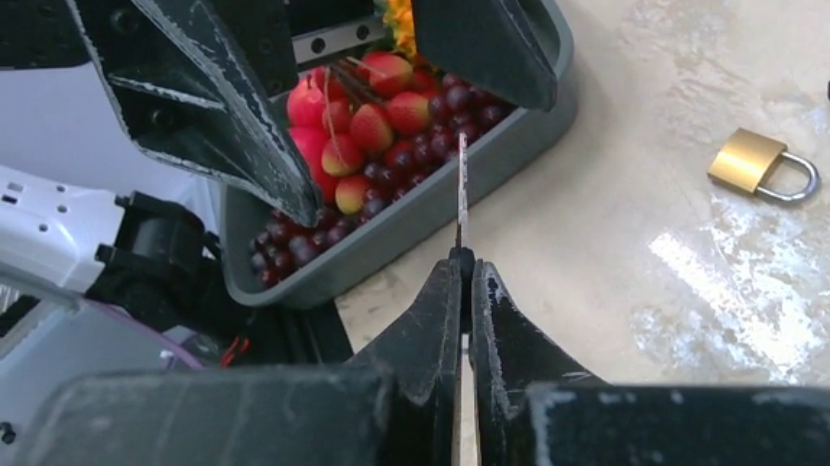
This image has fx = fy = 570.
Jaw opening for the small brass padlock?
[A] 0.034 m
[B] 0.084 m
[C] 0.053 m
A
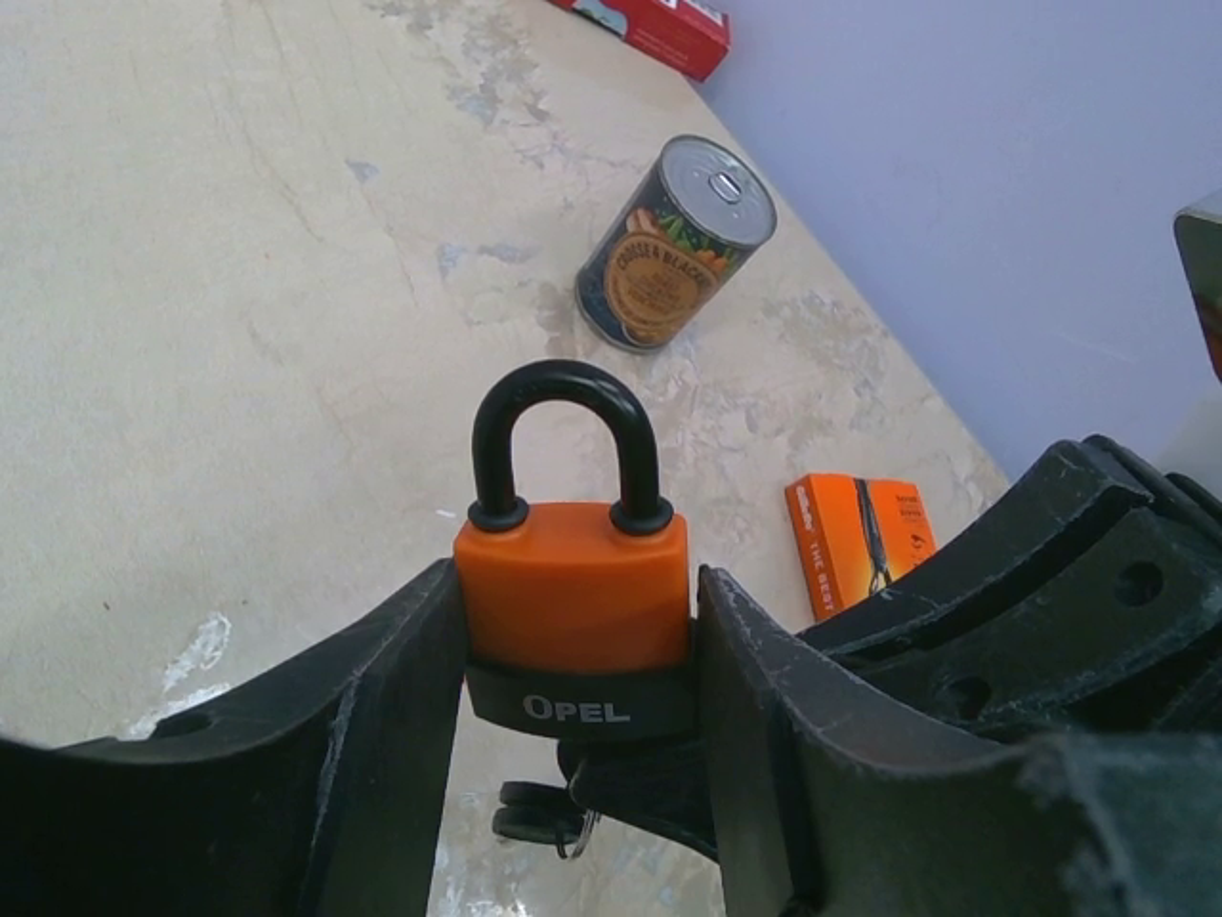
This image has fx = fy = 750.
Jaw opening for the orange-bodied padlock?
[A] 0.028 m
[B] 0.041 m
B
